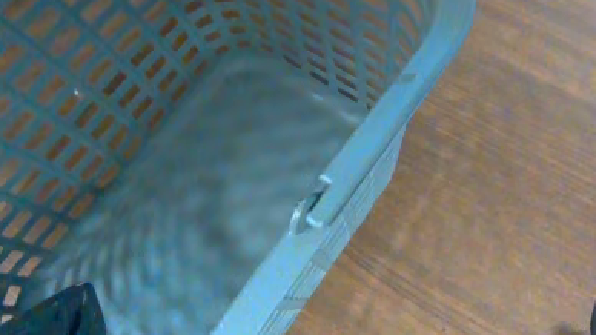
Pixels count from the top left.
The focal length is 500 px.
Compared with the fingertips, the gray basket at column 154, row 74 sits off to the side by 19.3 centimeters left.
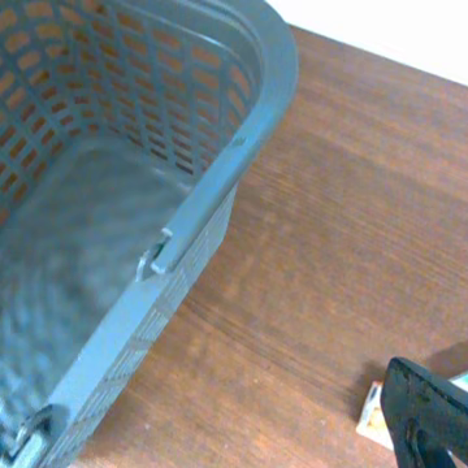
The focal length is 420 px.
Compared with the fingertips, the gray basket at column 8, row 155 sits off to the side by 18.6 centimeters left.
